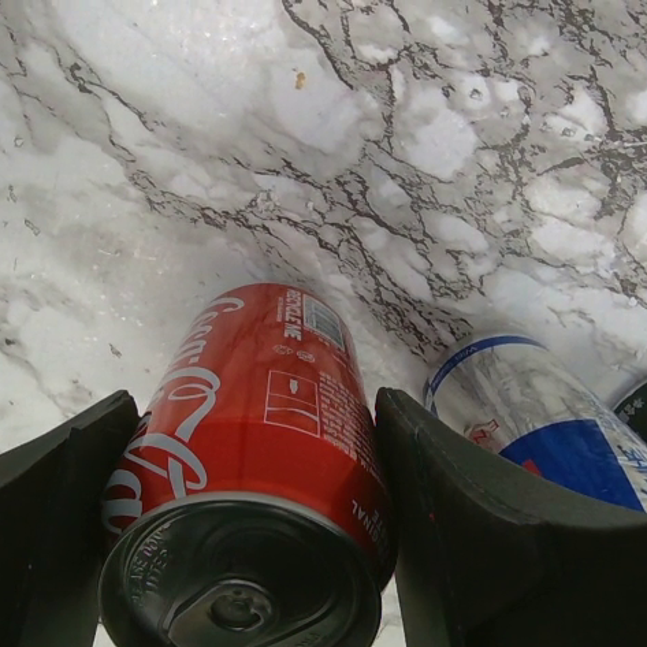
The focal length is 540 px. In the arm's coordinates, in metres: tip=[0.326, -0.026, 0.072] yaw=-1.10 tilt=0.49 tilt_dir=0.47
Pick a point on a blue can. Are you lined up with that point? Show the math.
Blue can: pixel (499, 389)
Where the gripper would land: (255, 402)
Error right in the image ≈ 0.076 m
Error up in the image ≈ -0.006 m (as if seen from straight overhead; perspective puts the point's pixel above the landing spot)
Image right, in the arm's axes = (cos(yaw), sin(yaw)) = (cos(-1.10), sin(-1.10)) = (0.454, -0.891)
Image up, in the arm's axes = (-sin(yaw), cos(yaw)) = (0.891, 0.454)
Move = error right * image right + error up * image up = 0.076 * (0.454, -0.891) + (-0.006) * (0.891, 0.454) = (0.029, -0.070) m
Target = tip + move = (0.326, -0.026) + (0.029, -0.070) = (0.355, -0.096) m
Distance to move = sqrt(0.029^2 + (-0.070)^2) = 0.076 m
Lined up (within 0.02 m)? 0.076 >= 0.02, so no
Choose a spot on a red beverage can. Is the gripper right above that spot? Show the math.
Red beverage can: pixel (246, 512)
Where the gripper would land: (255, 402)
Error right in the image ≈ 0.000 m
Error up in the image ≈ 0.007 m (as if seen from straight overhead; perspective puts the point's pixel below the landing spot)
Image right, in the arm's axes = (cos(yaw), sin(yaw)) = (cos(-1.10), sin(-1.10)) = (0.454, -0.891)
Image up, in the arm's axes = (-sin(yaw), cos(yaw)) = (0.891, 0.454)
Move = error right * image right + error up * image up = 0.000 * (0.454, -0.891) + 0.007 * (0.891, 0.454) = (0.006, 0.003) m
Target = tip + move = (0.326, -0.026) + (0.006, 0.003) = (0.332, -0.023) m
Distance to move = sqrt(0.006^2 + 0.003^2) = 0.007 m
Lined up (within 0.02 m)? 0.007 < 0.02, so yes
